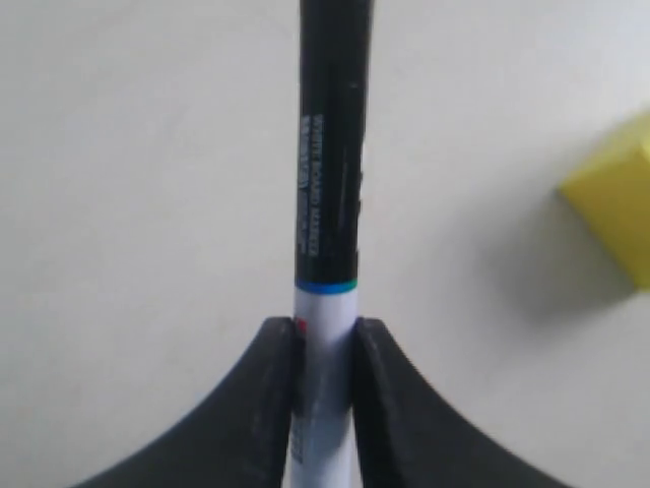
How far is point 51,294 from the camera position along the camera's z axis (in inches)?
8.46

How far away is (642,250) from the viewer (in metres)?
0.208

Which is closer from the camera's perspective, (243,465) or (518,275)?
(243,465)

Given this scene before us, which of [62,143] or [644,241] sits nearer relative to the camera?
[644,241]

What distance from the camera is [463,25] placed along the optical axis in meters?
0.247

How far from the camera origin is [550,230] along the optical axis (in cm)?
23.4

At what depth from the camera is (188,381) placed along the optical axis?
0.699 ft

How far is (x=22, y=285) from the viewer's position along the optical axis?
215 millimetres

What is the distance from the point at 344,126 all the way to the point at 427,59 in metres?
0.166

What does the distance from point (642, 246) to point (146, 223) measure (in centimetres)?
21.0

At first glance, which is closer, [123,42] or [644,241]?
[644,241]

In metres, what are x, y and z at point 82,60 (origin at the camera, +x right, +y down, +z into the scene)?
(-0.111, -0.074, 0.233)

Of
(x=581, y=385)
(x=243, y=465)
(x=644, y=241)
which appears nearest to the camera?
(x=243, y=465)

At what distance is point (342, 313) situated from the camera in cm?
10.5

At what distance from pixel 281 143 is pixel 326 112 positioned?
5.50 inches

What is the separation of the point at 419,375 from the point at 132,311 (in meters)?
0.160

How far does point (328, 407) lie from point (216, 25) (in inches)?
7.66

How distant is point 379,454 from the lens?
7.8 cm

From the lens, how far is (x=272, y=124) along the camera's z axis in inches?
9.18

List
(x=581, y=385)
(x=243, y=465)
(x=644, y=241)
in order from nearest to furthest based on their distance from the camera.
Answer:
(x=243, y=465) < (x=644, y=241) < (x=581, y=385)

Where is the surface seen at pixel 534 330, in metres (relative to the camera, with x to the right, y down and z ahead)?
(0.095, 0.049, 0.227)

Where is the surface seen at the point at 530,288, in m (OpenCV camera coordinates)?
(0.095, 0.030, 0.229)

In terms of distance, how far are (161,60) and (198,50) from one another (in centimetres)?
1.8
